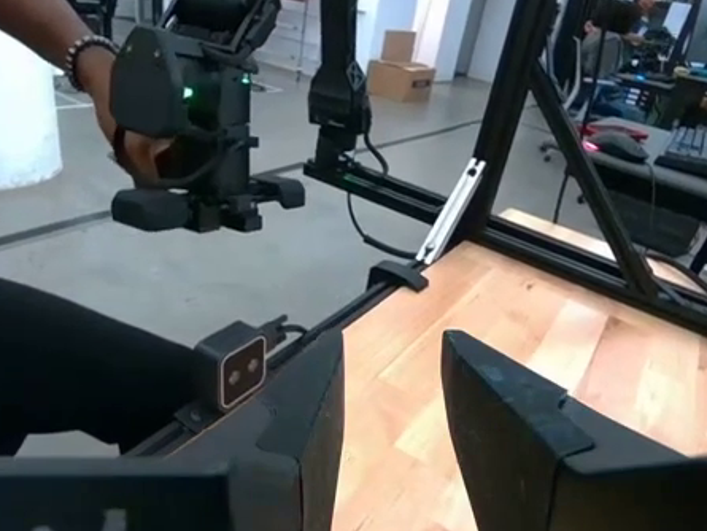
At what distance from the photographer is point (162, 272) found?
2.021 meters

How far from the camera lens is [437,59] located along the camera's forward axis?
19.565 feet

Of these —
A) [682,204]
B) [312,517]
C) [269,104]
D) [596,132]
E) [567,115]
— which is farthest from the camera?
[269,104]

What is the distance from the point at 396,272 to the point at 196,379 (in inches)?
10.90

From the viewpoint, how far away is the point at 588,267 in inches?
25.27

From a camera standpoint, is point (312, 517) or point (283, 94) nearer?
point (312, 517)

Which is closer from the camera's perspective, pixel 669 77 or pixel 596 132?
pixel 596 132

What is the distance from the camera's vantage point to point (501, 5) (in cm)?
592.1

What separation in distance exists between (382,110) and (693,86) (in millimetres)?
2639

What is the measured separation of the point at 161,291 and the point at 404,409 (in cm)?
169.5

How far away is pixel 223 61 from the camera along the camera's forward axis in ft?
1.173

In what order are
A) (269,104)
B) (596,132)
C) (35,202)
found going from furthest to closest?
(269,104) → (35,202) → (596,132)

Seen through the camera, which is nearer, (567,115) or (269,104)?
(567,115)

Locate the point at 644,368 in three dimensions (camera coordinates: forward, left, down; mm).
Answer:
(501, -284, 100)

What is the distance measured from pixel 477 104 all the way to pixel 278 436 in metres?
6.250

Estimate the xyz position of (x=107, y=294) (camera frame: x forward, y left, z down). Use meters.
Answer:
(1.843, 0.891, 0.106)

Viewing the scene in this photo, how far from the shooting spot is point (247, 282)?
81.09 inches

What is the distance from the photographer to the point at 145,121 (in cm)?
33.5

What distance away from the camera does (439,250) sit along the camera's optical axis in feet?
2.064

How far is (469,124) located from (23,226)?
4.019 m

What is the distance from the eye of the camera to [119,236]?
2.212 m

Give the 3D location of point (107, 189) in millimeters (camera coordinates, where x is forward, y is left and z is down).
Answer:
(2594, 1256, -385)

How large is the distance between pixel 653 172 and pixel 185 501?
1.107 meters
